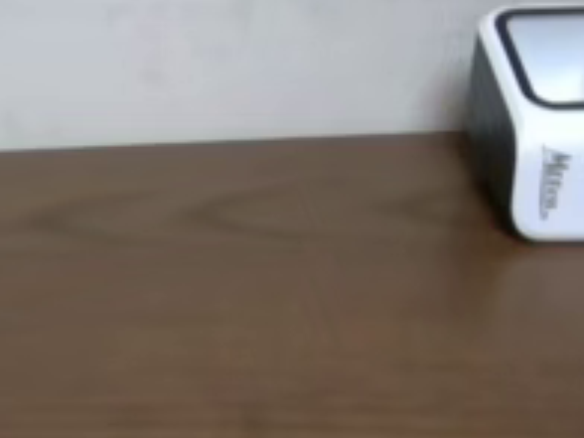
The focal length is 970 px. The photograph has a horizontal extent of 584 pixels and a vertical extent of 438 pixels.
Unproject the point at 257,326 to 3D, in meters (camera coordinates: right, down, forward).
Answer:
(-0.017, 0.048, 0.434)

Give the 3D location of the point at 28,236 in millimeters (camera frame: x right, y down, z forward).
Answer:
(-139, 9, 496)

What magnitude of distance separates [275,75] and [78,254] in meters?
0.188

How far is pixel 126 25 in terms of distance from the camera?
576 mm

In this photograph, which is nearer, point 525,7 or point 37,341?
point 37,341

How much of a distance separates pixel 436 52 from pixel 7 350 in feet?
1.100

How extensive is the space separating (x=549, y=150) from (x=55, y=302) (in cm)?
24.3

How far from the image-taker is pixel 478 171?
59.1cm

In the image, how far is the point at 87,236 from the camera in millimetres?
499

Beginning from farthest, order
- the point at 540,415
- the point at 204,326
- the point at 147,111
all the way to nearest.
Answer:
the point at 147,111 → the point at 204,326 → the point at 540,415

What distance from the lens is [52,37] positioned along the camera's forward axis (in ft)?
1.871

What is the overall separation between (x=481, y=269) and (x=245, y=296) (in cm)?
11.6

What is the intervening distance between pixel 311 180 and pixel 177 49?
0.114m

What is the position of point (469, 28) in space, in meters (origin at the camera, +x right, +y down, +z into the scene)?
(0.101, -0.111, 0.616)

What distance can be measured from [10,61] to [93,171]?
0.274 feet

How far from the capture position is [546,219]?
1.653ft

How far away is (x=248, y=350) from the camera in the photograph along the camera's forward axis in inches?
16.40

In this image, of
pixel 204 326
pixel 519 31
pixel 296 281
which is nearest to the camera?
pixel 204 326

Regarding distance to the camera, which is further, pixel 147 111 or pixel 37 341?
pixel 147 111

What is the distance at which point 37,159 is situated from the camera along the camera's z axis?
1.910 feet

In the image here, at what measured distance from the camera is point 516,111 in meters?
0.494

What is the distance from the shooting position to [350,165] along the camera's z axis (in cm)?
58.9
